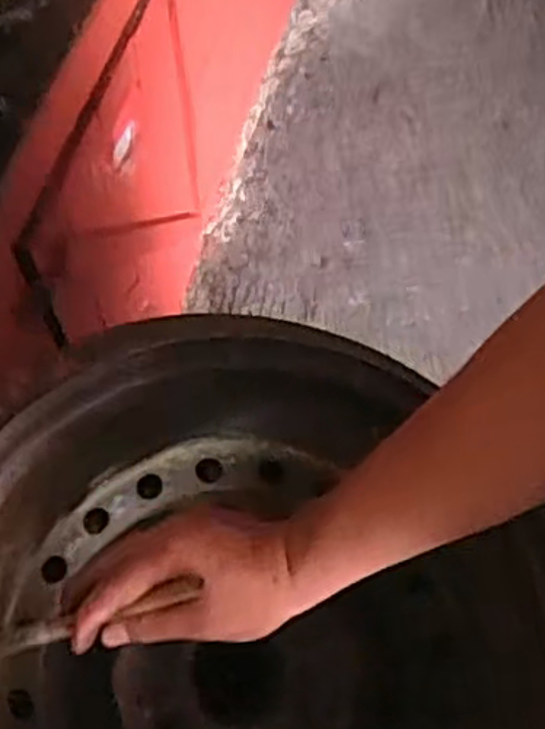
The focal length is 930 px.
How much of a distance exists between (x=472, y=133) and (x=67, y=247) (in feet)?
3.310

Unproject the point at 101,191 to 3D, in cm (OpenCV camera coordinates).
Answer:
(-19.4, -19.5, 104.8)

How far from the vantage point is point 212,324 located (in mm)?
797

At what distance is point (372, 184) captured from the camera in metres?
1.687

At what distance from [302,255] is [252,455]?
0.950m

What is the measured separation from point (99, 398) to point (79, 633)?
0.145m

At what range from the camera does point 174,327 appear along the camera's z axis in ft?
2.623

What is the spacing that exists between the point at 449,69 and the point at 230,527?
1466 millimetres

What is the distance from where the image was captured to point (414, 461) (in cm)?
49.9

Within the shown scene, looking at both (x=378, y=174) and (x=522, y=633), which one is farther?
(x=378, y=174)

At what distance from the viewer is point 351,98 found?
1.758 metres

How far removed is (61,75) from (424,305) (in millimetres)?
798

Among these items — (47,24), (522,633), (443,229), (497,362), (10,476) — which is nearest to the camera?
(497,362)

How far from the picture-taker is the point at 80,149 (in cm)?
98.3

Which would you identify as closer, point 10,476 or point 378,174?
point 10,476

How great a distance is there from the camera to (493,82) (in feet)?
5.879

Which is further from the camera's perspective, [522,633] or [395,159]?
[395,159]

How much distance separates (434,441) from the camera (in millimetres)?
493

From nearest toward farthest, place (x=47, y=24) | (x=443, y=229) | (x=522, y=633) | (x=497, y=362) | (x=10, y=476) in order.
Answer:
1. (x=497, y=362)
2. (x=10, y=476)
3. (x=522, y=633)
4. (x=47, y=24)
5. (x=443, y=229)

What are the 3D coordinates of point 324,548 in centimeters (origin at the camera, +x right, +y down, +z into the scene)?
(2.8, 10.2, 51.3)

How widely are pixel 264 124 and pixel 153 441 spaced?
3.905 ft

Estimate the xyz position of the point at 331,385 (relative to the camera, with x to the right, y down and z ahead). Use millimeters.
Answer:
(38, 13, 596)

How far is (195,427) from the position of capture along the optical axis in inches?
25.01
